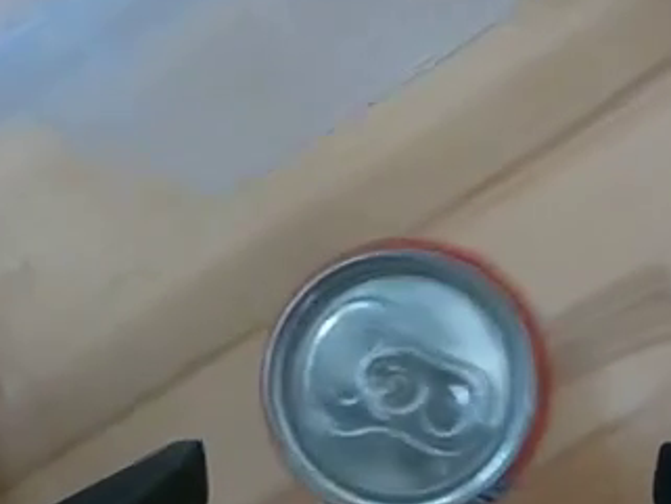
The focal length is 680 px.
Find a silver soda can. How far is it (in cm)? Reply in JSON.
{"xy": [406, 364], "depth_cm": 13.9}
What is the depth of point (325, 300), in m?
0.141
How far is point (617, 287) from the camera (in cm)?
25.1
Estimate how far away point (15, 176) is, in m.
0.279
